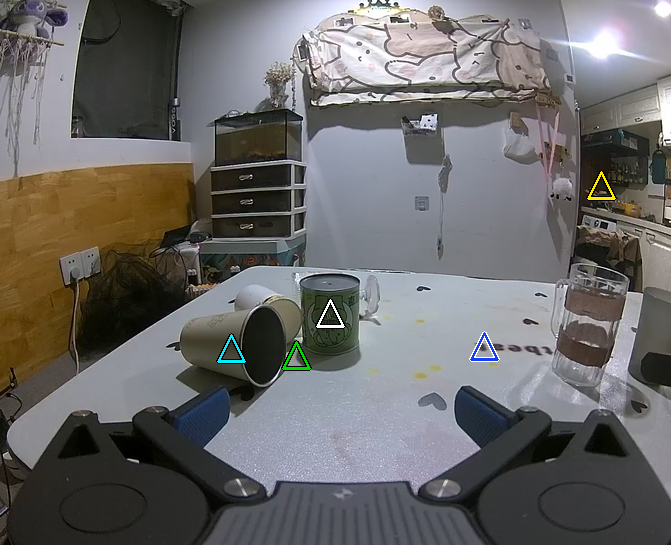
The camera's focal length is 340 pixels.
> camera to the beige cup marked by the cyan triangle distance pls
305mm
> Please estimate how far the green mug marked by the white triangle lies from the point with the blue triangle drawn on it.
210mm
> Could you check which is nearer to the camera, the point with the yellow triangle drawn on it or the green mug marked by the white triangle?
the green mug marked by the white triangle
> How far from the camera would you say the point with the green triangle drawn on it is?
401mm
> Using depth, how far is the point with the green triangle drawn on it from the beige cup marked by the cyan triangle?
113mm
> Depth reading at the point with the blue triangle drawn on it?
412mm
